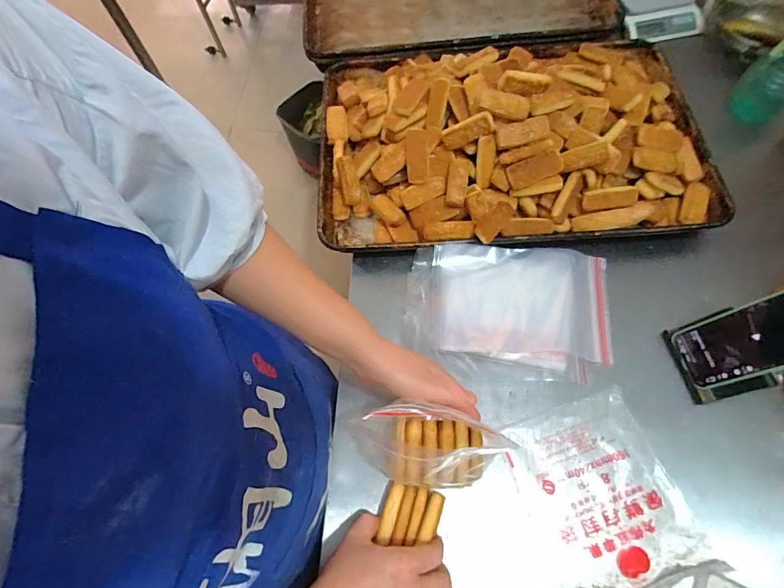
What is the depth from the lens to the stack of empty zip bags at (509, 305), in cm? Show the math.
Edge pixels: (404, 313), (608, 313)
True size across the view: about 28.2 cm
Apparent size = 608 - 404 = 204 px
Focal length: about 420 px
Depth = focal length * true size / apparent size = 420 * 28.2 / 204 = 58.1 cm
